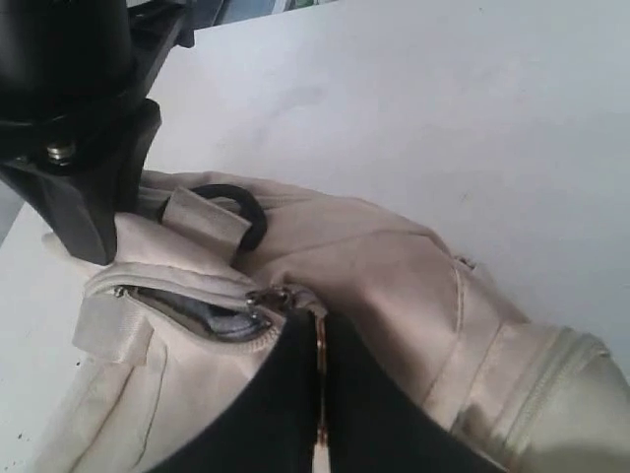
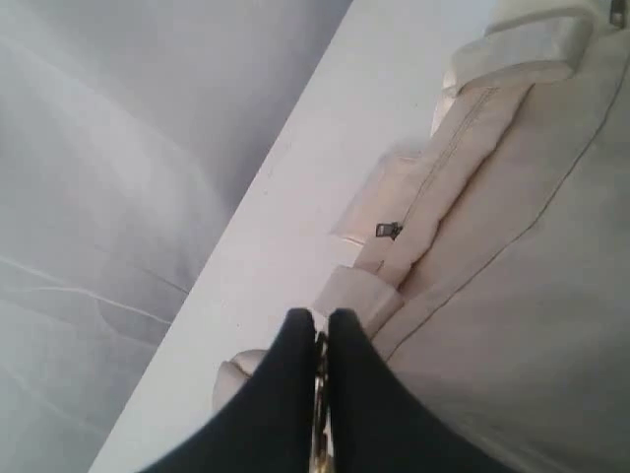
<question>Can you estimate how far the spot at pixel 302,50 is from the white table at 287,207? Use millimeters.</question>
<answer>306</answer>
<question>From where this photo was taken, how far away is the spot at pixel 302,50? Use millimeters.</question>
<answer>794</answer>
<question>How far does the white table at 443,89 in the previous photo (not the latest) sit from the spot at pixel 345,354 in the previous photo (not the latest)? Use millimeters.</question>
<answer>399</answer>
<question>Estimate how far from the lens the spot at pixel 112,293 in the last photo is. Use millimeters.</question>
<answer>650</answer>
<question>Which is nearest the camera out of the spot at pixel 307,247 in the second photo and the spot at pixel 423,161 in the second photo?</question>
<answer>spot at pixel 423,161 in the second photo</answer>
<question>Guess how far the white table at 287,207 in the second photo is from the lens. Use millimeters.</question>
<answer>633</answer>
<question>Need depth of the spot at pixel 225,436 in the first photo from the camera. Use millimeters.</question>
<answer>68</answer>
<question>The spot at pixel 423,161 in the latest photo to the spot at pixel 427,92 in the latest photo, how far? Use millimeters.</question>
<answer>168</answer>
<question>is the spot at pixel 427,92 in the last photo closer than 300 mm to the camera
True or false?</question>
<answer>false</answer>
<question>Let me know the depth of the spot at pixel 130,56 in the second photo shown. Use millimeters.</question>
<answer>593</answer>
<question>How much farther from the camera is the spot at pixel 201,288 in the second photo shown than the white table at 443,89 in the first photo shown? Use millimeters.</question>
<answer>214</answer>
